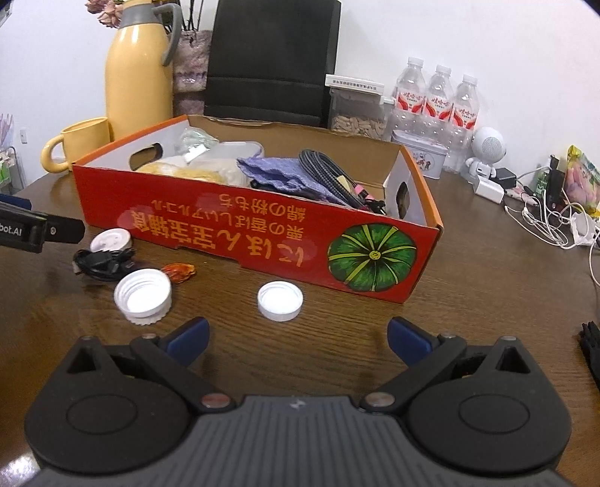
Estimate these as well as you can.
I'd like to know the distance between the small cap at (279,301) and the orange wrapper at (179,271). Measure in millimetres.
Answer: Roughly 79 millimetres.
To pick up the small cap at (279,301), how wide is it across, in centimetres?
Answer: Roughly 3.1 centimetres.
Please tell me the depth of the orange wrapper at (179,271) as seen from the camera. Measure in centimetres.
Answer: Roughly 19.5 centimetres.
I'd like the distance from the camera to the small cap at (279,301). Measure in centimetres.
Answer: Roughly 18.5 centimetres.
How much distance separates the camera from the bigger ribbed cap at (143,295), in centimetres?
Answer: Roughly 16.5 centimetres.
